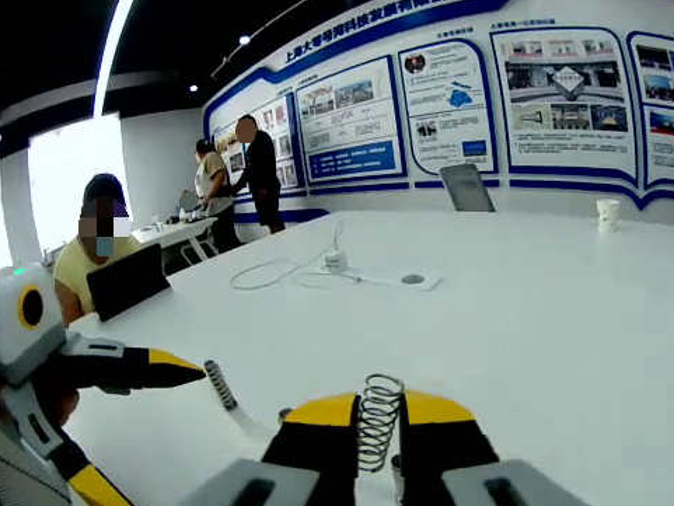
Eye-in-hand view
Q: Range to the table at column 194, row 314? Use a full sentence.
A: Along the camera's viewing axis, the table at column 194, row 314 is 50.7 centimetres out.
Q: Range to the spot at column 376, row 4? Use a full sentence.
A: Along the camera's viewing axis, the spot at column 376, row 4 is 188.4 centimetres out.
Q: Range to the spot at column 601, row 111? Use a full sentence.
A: Along the camera's viewing axis, the spot at column 601, row 111 is 113.2 centimetres out.
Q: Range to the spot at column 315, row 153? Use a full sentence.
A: Along the camera's viewing axis, the spot at column 315, row 153 is 289.7 centimetres out.
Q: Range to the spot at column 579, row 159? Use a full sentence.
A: Along the camera's viewing axis, the spot at column 579, row 159 is 136.3 centimetres out.
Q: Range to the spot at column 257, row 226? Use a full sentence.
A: Along the camera's viewing axis, the spot at column 257, row 226 is 412.4 centimetres out.
